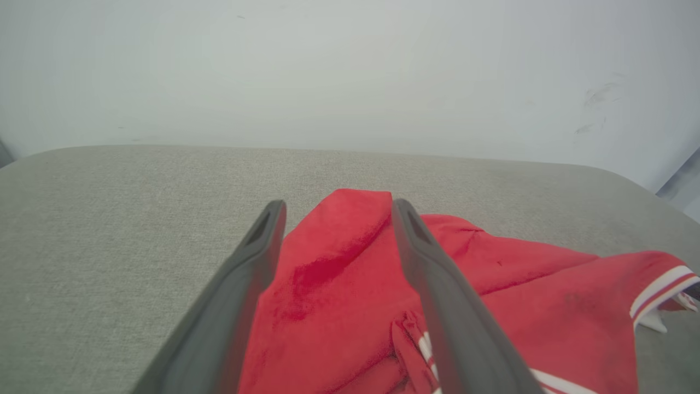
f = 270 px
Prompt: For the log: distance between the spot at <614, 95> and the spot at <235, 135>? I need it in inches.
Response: About 36.4 inches

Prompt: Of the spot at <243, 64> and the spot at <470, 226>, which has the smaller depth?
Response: The spot at <470, 226>

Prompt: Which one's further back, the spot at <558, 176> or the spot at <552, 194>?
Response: The spot at <558, 176>

